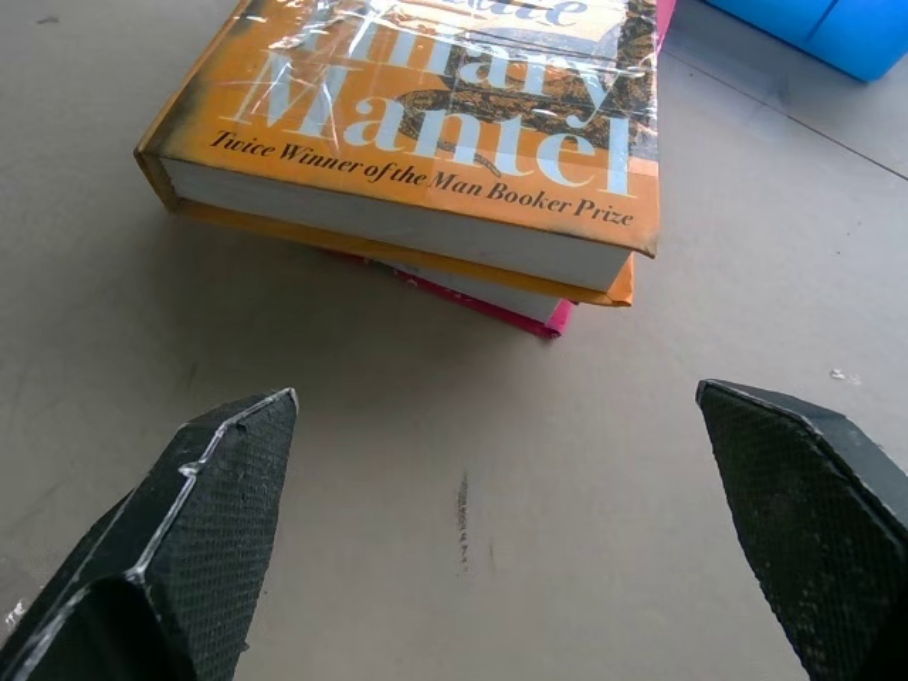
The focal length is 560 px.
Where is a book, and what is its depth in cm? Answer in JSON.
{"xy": [471, 138], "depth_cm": 17.3}
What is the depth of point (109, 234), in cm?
19.8
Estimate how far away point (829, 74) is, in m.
0.305
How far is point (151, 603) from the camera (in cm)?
5.7
